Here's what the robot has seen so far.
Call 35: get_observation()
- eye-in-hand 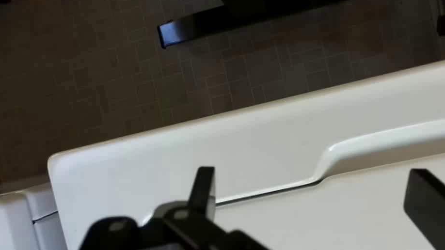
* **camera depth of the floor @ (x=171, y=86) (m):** 1.58
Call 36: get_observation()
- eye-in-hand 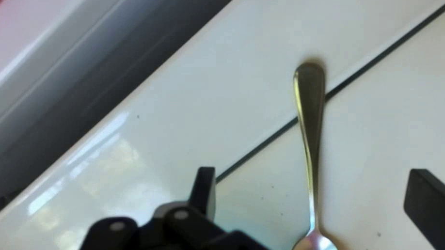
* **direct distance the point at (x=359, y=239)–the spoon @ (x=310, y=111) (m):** 0.09
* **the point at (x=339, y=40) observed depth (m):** 0.22
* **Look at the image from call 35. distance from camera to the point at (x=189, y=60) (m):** 1.56
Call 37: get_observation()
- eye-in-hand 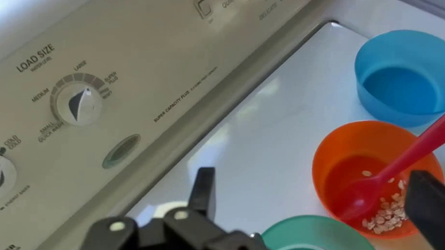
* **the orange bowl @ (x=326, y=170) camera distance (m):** 0.38
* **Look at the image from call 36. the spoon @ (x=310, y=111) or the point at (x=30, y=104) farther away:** point at (x=30, y=104)
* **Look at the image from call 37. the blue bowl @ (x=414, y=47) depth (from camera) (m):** 0.42
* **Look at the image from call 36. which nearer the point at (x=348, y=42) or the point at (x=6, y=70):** point at (x=348, y=42)
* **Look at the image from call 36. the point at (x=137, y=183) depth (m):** 0.26
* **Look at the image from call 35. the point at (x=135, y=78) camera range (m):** 1.62
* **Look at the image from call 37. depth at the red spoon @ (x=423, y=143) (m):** 0.32
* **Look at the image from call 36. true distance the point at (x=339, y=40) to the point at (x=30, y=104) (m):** 0.25
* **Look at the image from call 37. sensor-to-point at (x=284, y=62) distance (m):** 0.48
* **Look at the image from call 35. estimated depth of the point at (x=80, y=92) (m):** 1.68
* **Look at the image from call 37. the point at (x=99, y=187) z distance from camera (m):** 0.38
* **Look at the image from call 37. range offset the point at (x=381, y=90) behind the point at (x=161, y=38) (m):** 0.06
